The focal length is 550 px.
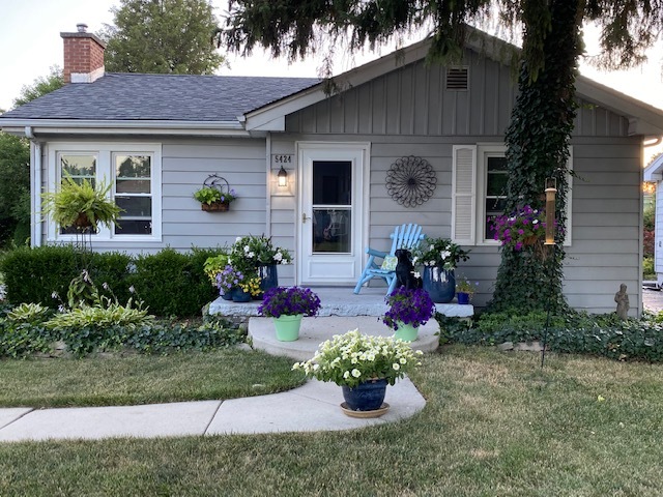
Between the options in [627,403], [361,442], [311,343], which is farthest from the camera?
[311,343]

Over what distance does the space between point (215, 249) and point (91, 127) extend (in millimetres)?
2214

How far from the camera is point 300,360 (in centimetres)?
483

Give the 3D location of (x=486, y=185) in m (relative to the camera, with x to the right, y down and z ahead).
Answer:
(2.07, -0.84, 7.29)

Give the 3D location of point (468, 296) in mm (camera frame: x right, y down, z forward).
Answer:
(1617, 568, 6430)

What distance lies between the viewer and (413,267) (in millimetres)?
6059

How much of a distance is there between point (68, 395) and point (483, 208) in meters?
5.37

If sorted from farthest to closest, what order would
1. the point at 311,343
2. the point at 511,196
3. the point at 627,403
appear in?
the point at 511,196 → the point at 311,343 → the point at 627,403

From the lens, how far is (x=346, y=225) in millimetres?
7227

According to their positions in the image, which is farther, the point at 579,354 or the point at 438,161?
the point at 438,161

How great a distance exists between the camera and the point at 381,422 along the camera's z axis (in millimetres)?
3311

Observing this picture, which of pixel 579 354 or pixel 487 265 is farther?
pixel 487 265

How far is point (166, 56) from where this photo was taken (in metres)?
25.3

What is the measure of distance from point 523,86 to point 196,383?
15.6 ft

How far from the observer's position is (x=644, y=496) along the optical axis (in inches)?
94.6

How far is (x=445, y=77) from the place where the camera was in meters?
7.08

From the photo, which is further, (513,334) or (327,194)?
(327,194)

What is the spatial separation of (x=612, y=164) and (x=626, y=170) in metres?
0.19

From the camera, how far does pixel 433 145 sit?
23.4 feet

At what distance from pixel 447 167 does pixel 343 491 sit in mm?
5386

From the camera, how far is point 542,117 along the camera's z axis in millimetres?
5977

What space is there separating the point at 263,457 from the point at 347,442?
475 mm

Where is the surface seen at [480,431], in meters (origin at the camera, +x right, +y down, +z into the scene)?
(0.85, 1.05, 3.13)
